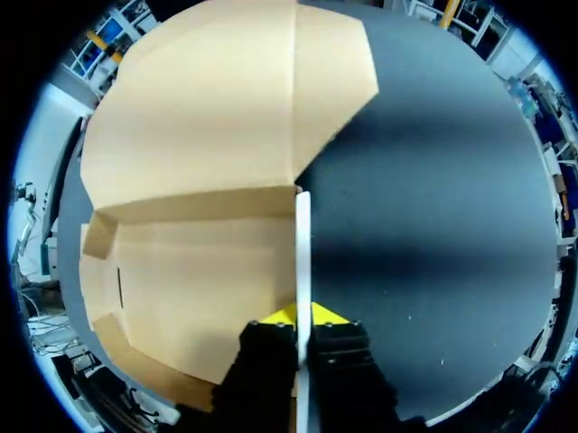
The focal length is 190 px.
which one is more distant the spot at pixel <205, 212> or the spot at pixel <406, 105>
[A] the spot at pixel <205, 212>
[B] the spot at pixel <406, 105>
B
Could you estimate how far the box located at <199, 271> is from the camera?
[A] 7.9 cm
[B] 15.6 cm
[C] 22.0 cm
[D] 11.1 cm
D
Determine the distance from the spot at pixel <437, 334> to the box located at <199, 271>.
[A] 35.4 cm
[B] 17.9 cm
B
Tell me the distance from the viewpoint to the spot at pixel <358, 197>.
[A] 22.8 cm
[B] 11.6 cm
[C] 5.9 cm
B
